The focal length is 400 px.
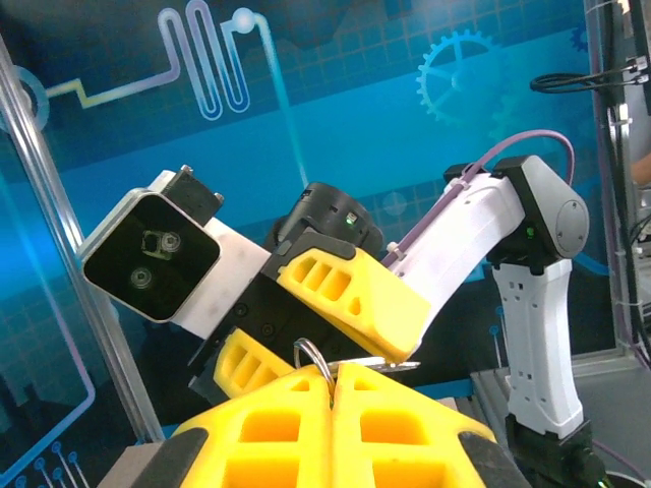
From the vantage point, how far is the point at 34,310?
0.71m

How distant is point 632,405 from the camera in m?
0.63

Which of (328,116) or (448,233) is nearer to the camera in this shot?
(448,233)

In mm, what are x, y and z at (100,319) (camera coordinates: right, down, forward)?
(-475, 161, 828)

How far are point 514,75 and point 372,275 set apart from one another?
679 millimetres

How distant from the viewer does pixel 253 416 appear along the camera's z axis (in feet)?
0.23

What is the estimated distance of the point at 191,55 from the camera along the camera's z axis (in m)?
0.70

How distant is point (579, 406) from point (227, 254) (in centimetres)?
44.1

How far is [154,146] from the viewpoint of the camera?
74.9cm

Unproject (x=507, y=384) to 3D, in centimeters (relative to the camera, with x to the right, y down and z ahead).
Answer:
(34.2, 26.6, 73.9)

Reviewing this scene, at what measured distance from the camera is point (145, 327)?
86.0 cm

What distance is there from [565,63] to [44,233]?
3.266ft

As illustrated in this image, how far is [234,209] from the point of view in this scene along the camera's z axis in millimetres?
768

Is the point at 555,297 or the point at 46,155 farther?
the point at 46,155

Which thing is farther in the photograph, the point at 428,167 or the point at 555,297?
the point at 428,167

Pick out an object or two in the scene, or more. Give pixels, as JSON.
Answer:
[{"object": "silver key", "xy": [407, 365]}, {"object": "thin steel keyring", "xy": [310, 352]}]

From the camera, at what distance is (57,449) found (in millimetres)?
701

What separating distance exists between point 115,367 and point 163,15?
2.329 feet
